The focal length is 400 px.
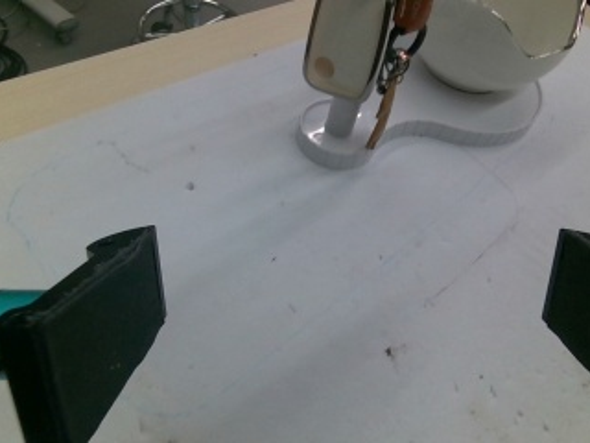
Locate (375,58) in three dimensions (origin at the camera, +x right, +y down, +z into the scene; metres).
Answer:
(0.042, -0.085, 0.207)

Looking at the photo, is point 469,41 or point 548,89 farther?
point 548,89

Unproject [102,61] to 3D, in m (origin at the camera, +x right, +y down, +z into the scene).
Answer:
(-0.159, -0.132, 0.338)

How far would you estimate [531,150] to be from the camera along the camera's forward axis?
1.049 feet

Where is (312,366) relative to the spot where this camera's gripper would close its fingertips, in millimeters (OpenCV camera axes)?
(-6, 66, 90)

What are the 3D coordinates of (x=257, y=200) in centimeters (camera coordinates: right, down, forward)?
(-2.4, -1.3, 25.6)

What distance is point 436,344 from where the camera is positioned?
21.7 cm

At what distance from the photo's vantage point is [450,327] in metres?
0.224

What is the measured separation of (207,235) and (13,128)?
170 millimetres

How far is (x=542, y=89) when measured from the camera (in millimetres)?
372

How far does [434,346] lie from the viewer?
0.217m

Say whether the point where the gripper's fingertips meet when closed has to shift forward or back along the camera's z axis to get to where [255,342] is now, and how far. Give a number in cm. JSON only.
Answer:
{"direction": "forward", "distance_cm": 9.3}

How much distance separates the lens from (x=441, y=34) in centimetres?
28.7

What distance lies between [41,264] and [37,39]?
4.496 ft

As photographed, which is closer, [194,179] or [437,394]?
[437,394]

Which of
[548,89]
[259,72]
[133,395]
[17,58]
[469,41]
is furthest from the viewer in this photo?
[17,58]

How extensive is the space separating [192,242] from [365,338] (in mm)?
111

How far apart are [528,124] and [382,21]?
0.628ft

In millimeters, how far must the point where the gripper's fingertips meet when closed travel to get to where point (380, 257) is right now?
137

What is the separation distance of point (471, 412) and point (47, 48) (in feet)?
4.881

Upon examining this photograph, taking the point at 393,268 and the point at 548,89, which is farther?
the point at 548,89

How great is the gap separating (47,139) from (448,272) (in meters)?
0.269

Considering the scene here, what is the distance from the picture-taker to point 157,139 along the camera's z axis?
0.274m

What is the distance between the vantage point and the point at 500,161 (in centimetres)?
30.7

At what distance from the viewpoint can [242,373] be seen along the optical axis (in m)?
0.197

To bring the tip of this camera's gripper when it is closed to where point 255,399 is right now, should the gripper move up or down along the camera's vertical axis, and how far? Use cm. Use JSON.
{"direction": "down", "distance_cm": 7.7}

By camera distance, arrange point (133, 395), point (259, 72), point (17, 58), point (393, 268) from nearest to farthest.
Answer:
point (133, 395), point (393, 268), point (259, 72), point (17, 58)
